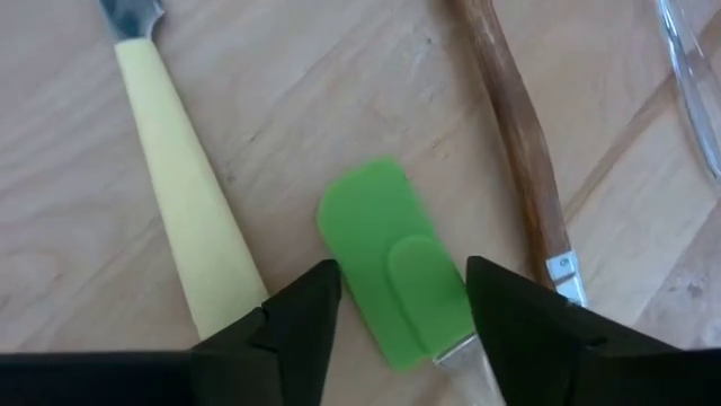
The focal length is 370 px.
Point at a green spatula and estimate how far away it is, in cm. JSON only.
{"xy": [389, 272], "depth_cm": 9.9}
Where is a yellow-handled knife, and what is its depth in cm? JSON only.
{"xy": [186, 214], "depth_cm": 8.9}
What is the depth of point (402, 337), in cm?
10.0
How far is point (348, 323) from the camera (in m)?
0.10
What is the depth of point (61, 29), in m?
0.09
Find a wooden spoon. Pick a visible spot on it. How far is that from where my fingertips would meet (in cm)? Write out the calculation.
Where the fingertips would meet: at (397, 270), depth ≈ 11.0 cm
Wooden spoon: at (514, 147), depth ≈ 10.5 cm
Ahead = object depth - fingertip depth = 10.5 - 11.0 = -0.5 cm
Right of the fingertips ≈ 3.3 cm
Down from the fingertips ≈ -3.6 cm
Straight-line distance = √(ahead² + right² + down²) = √((-0.5)² + 3.3² + (-3.6)²) = 4.9 cm
